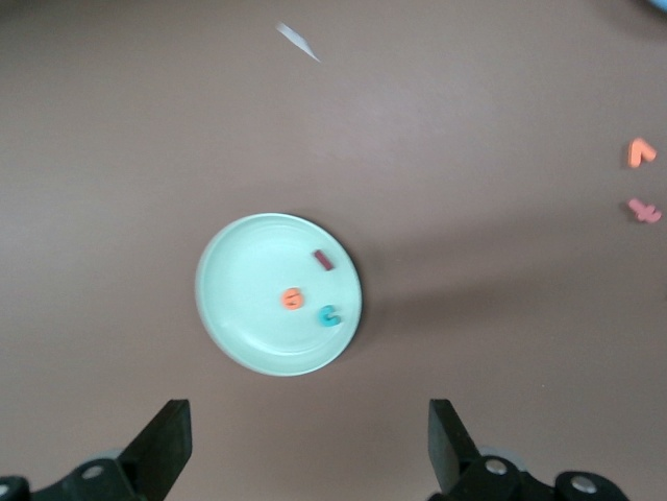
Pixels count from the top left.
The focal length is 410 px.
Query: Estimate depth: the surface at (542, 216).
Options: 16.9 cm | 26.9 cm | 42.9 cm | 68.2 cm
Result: 42.9 cm
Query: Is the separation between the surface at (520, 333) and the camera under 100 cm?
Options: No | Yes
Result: Yes
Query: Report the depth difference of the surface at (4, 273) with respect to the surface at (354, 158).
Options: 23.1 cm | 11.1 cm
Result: 11.1 cm
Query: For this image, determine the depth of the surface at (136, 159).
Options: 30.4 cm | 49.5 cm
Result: 49.5 cm
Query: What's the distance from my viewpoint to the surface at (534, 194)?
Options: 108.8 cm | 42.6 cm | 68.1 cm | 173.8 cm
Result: 42.6 cm
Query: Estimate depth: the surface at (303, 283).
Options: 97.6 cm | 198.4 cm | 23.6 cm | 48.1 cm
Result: 48.1 cm
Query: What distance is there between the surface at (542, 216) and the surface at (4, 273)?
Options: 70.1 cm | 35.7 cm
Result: 70.1 cm
